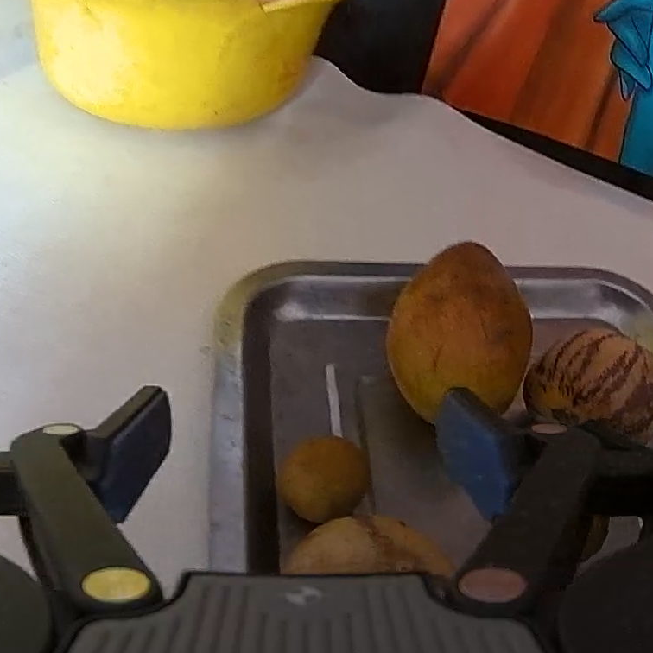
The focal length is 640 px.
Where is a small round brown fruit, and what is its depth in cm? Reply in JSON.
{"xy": [324, 477], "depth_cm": 18.0}
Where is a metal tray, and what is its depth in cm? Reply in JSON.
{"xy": [300, 329], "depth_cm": 25.4}
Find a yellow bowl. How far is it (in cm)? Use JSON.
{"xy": [180, 56], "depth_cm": 30.3}
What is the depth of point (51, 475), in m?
0.082
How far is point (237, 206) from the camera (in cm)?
31.5
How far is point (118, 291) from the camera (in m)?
0.254
